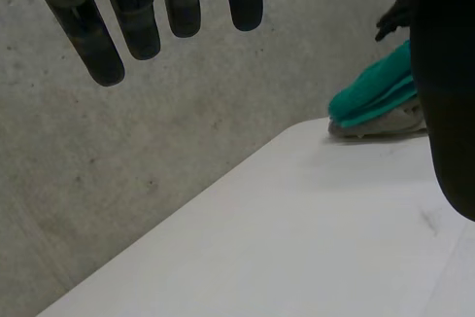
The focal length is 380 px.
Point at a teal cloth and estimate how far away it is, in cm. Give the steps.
Position in the image: (384, 86)
Opposite edges: (364, 71), (390, 110)
Size in pixels = sqrt((390 - 364)^2 + (110 - 71)^2) = 47 px
True size: about 7.7 cm
Distance = focal length * true size / size in pixels = 380 * 7.7 / 47 = 62.3 cm
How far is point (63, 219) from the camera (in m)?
0.631
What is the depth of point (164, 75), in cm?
77.2
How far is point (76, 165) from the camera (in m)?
0.648
